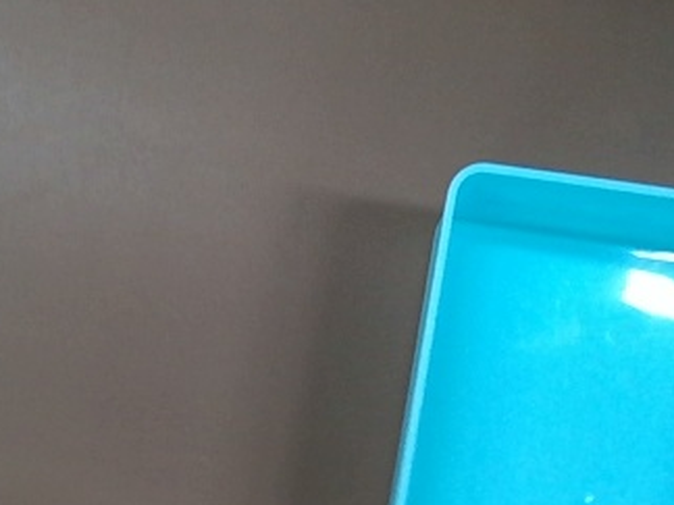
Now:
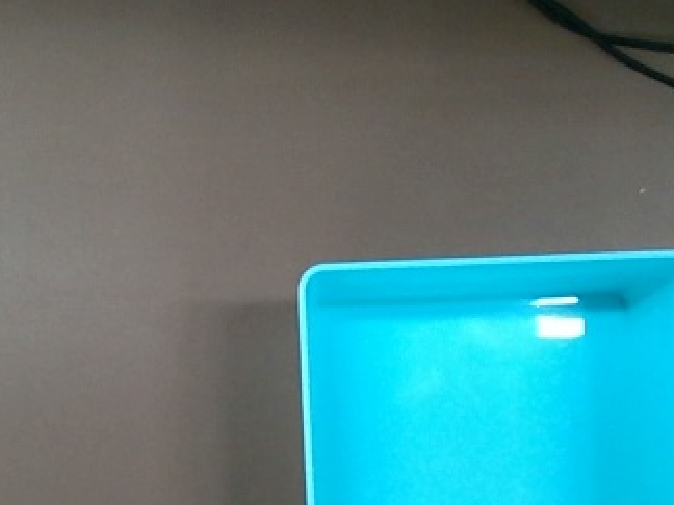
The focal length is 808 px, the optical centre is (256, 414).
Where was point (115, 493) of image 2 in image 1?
[172, 395]
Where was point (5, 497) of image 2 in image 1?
[46, 376]
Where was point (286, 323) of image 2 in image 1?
[410, 232]
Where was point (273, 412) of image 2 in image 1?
[373, 336]
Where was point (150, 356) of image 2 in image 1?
[242, 242]
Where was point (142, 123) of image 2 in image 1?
out of view
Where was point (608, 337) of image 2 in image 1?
out of view
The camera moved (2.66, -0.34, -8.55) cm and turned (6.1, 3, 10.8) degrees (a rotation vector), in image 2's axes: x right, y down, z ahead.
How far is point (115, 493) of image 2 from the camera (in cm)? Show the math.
Match in image 1: (172, 395)
Lens distortion: small
With the camera's turn undone = (172, 395) rotated by (-6.1, -3, -10.8) degrees = (135, 501)
Parallax in x = 135 - 115 = 20 px
Pixels from centre = 135 - 256 = -121 px
Depth = (focal length · move right - pixels from centre · move ahead) / parallax = (808 · 2.66 - (-121) · (-8.55)) / 20 = (2149.28 - 1034.55) / 20 = 1114.73 / 20 = 55.7 cm
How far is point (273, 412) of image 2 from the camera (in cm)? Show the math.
Match in image 1: (373, 336)
Lens distortion: small
With the camera's turn undone = (373, 336) rotated by (-6.1, -3, -10.8) degrees = (321, 406)
Parallax in x = 321 - 273 = 48 px
Pixels from centre = 321 - 256 = 65 px
Depth = (focal length · move right - pixels from centre · move ahead) / parallax = (808 · 2.66 - 65 · (-8.55)) / 48 = (2149.28 - (-555.75)) / 48 = 2705.03 / 48 = 56.4 cm
